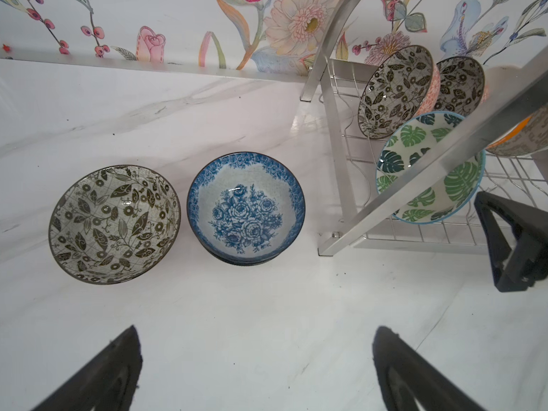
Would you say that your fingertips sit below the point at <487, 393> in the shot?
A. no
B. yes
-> A
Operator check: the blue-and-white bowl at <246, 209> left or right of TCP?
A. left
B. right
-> A
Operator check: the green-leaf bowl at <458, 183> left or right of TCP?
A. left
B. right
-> B
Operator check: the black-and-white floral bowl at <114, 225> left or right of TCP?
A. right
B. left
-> B
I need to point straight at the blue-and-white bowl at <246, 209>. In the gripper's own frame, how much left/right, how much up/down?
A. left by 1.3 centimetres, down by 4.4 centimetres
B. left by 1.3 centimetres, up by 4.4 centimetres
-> A
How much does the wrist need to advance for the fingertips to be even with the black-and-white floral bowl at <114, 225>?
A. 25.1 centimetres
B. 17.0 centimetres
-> B
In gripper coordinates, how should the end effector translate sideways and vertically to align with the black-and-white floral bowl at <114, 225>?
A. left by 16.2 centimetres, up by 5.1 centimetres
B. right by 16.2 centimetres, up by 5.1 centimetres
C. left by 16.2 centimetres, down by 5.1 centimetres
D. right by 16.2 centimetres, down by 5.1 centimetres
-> C
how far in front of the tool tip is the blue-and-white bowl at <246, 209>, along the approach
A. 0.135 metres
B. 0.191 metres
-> B
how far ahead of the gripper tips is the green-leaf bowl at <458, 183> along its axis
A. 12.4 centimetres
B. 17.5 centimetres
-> B
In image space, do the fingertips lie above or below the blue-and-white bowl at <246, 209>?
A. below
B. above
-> A
